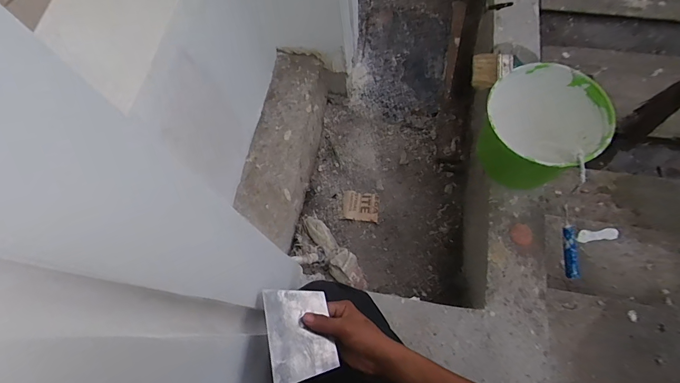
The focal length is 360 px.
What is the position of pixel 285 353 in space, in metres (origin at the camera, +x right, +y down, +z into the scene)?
(-0.069, 0.206, 0.462)

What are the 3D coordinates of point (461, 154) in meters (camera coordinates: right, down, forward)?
(0.361, -0.109, 1.084)

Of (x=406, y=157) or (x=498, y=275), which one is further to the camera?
(x=406, y=157)

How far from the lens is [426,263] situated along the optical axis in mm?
993

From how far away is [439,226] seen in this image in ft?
3.437

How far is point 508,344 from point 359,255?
0.432 metres

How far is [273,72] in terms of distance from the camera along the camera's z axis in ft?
3.304

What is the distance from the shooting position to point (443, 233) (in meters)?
1.033

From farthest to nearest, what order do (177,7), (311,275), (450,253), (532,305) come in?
(450,253)
(311,275)
(532,305)
(177,7)

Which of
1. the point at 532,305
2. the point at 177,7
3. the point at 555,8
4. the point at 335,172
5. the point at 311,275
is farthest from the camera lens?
the point at 555,8

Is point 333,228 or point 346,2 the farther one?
point 333,228

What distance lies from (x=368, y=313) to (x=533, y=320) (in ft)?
1.072

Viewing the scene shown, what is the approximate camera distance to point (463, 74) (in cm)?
107.7

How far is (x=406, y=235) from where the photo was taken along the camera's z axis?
1031 mm

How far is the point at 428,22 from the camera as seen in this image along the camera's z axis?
52.22 inches

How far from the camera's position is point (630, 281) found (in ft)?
3.739

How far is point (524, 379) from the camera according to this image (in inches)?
26.57

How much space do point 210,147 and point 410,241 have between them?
0.594 metres

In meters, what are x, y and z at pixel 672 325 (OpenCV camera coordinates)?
(0.852, 0.344, 0.934)

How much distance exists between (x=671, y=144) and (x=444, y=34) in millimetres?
1410

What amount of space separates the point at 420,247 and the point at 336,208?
261 mm

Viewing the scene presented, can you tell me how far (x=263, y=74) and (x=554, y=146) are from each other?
710mm
